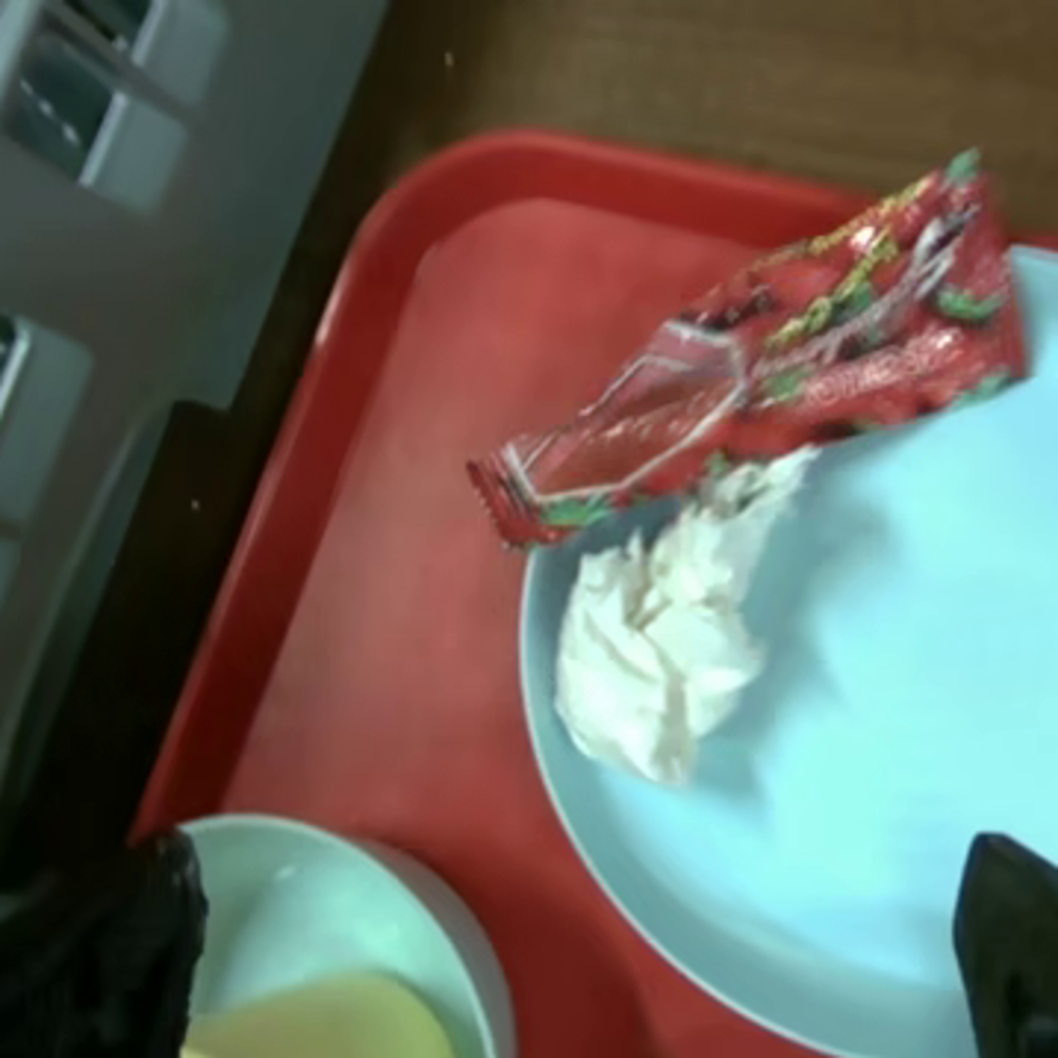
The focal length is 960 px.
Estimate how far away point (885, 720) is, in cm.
23.0
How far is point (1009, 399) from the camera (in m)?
0.231
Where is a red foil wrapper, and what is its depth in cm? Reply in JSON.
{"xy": [859, 334], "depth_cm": 22.1}
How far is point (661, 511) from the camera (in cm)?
22.9
